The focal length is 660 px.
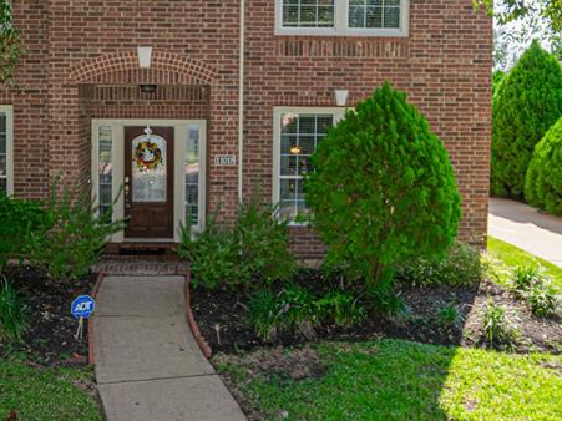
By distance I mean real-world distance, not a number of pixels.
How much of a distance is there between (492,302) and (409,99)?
324cm

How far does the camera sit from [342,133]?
7.85 meters

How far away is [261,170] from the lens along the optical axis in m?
10.1

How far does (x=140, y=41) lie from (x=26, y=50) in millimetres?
1704

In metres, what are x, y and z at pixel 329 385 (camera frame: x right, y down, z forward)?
(0.37, 1.46, 5.99)

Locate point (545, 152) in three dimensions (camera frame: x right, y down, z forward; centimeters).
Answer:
(591, -142, 1650)

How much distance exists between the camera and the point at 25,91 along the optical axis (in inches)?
365

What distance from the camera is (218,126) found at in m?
9.74

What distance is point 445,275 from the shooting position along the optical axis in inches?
371

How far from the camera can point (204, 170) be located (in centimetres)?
1039

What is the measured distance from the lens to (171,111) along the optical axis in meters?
10.2

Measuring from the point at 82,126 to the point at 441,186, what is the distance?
5.14 m

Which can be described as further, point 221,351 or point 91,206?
point 91,206

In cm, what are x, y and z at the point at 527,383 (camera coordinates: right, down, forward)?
(208, 146, 647)

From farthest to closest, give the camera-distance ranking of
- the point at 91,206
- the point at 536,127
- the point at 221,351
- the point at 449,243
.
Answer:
the point at 536,127, the point at 91,206, the point at 449,243, the point at 221,351

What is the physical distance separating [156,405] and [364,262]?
11.0ft

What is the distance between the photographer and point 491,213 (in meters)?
16.8

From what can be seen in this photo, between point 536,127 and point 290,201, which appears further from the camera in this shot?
point 536,127

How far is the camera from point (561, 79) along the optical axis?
60.6 ft

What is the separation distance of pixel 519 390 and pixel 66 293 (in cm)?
491

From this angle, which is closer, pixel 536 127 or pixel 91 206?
pixel 91 206

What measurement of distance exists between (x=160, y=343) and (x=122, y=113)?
447 centimetres

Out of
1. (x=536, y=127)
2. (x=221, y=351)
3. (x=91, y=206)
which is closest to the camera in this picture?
(x=221, y=351)
